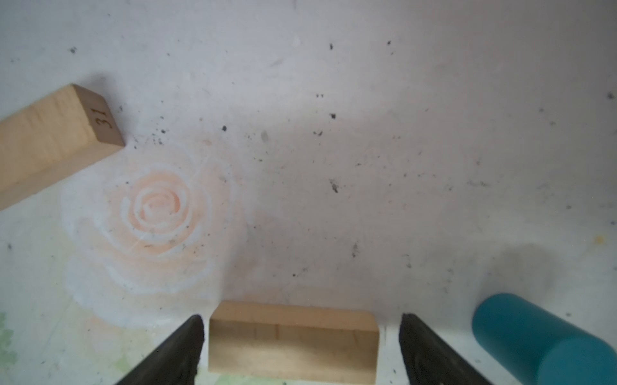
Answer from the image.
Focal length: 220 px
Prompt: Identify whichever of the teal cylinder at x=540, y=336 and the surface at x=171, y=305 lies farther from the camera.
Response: the surface at x=171, y=305

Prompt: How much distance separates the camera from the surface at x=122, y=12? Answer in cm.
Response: around 10.0 centimeters

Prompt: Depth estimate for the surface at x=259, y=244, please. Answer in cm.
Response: around 10.7 centimeters

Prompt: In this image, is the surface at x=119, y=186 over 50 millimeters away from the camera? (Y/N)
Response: Y

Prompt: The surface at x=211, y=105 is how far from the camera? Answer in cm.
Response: around 10.2 centimeters

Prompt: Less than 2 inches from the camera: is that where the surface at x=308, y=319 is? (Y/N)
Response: N

